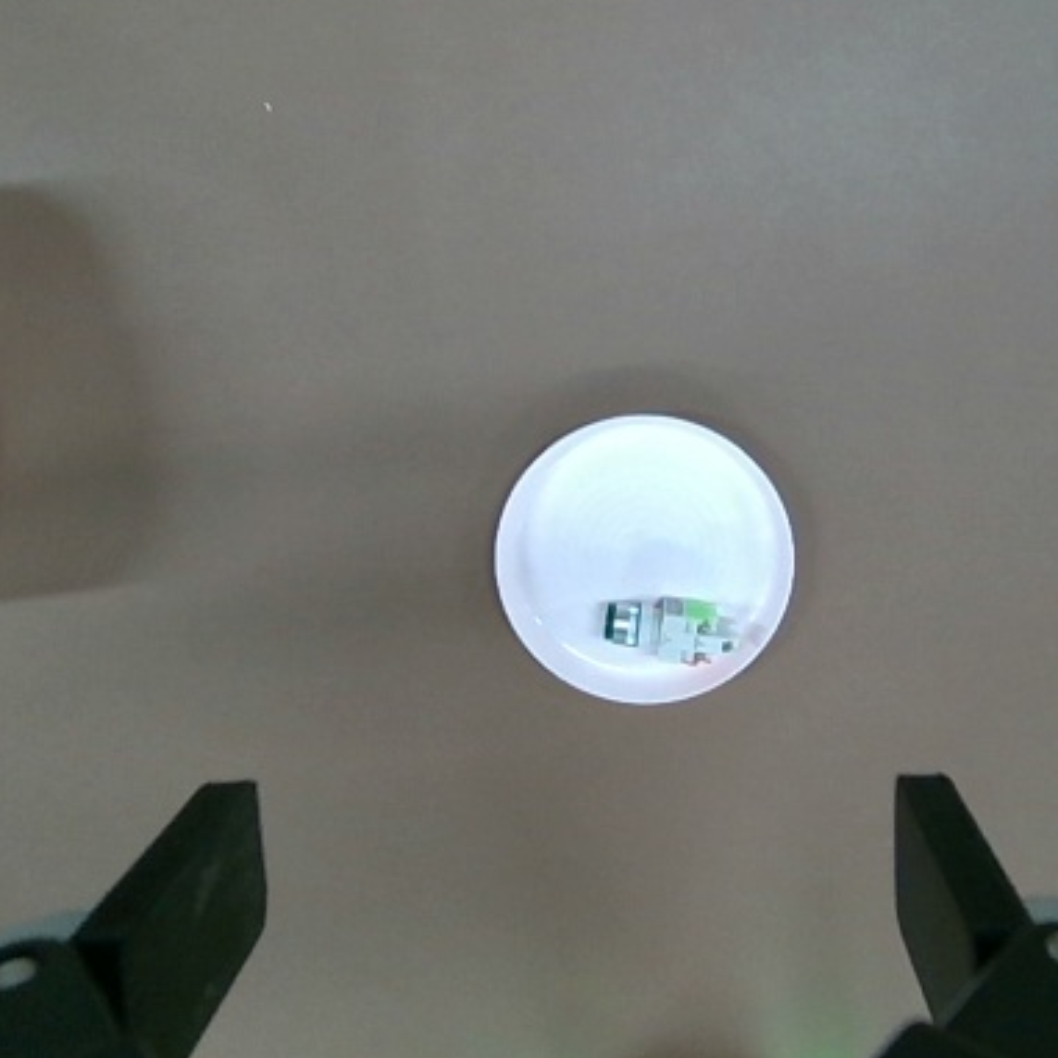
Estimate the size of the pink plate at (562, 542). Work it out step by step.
Actual size ≈ 18.6 cm
Opposite edges: (495, 559), (795, 559)
Size in pixels = 795 - 495 = 300 px
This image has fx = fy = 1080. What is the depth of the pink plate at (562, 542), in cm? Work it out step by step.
Depth = focal length × actual size / size in pixels = 1080 × 18.6 / 300 = 67.0 cm
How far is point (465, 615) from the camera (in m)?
0.689
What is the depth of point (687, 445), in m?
0.657
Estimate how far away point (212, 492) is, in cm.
67.9
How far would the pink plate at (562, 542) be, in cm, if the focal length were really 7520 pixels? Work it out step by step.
Depth = focal length × actual size / size in pixels = 7520 × 18.6 / 300 = 466.2 cm
